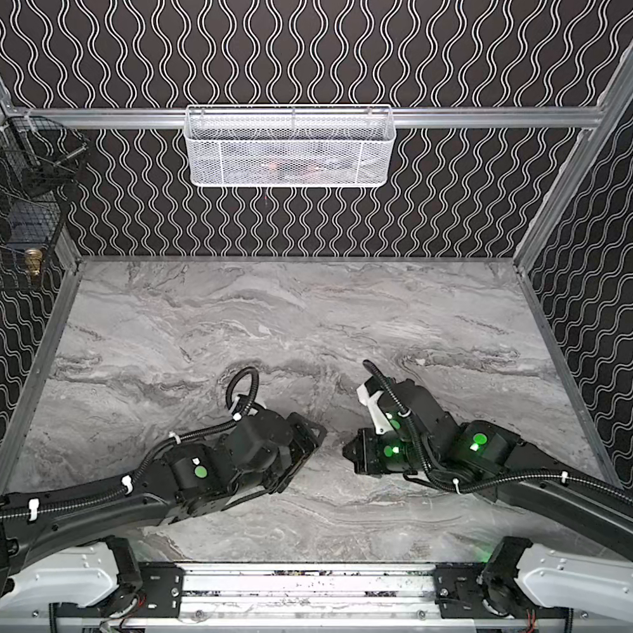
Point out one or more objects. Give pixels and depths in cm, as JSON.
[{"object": "aluminium base rail", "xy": [245, 593], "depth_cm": 76.8}, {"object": "red item in white basket", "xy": [273, 165], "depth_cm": 97.3}, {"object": "brass object in black basket", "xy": [30, 259], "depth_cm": 82.8}]
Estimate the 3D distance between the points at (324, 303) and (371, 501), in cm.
46.2
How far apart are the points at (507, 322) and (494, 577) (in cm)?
60.2
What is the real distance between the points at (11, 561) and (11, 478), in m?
0.541
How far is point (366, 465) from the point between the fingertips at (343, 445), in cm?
11.1
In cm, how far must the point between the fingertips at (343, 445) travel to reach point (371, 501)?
14.7
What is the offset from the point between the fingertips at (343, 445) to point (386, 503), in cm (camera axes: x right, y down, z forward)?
8.6, 12.2, 6.0
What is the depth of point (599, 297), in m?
0.969
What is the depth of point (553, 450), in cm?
91.3
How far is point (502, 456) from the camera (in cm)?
54.2
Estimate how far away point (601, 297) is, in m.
0.962
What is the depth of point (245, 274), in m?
1.195
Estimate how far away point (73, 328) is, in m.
1.093
